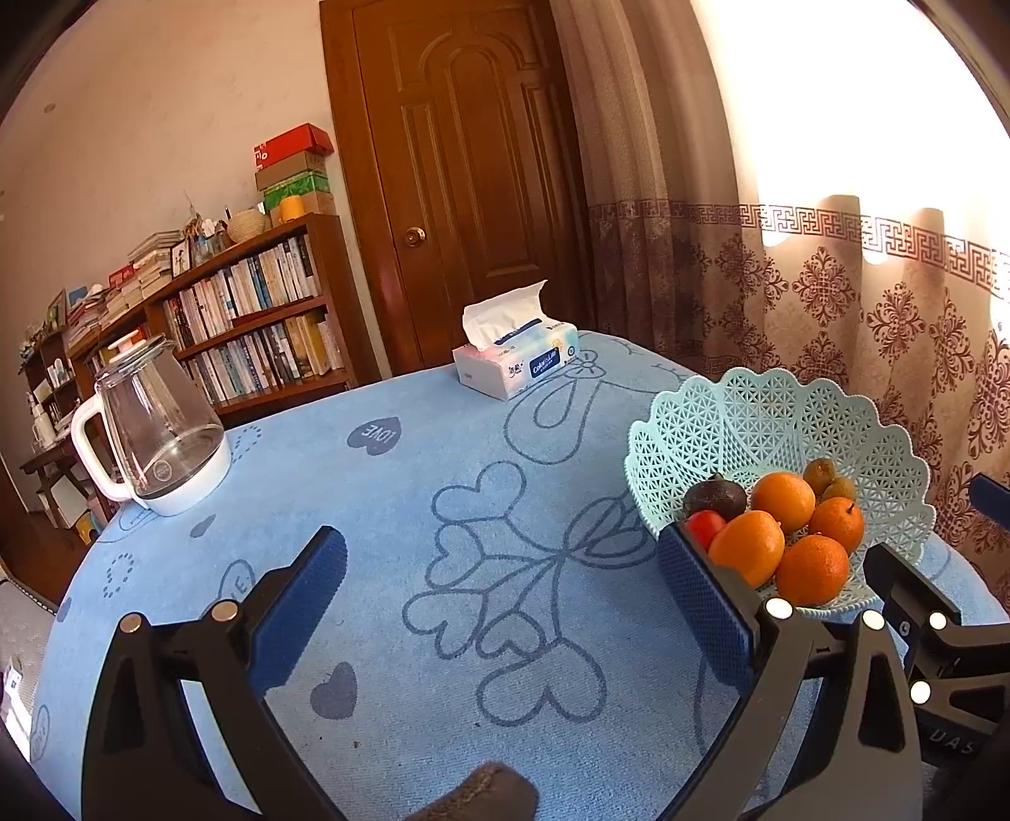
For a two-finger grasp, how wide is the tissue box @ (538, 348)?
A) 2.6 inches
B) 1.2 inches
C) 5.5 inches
A) 2.6 inches

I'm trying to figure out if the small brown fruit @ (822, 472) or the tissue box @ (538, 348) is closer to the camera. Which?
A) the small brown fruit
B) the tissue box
A) the small brown fruit

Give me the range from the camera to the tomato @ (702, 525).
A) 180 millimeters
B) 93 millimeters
A) 180 millimeters

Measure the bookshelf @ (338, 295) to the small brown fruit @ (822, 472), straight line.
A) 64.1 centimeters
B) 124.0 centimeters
B) 124.0 centimeters

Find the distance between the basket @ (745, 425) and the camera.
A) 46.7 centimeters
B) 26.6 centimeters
B) 26.6 centimeters

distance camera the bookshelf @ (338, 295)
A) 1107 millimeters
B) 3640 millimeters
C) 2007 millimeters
A) 1107 millimeters

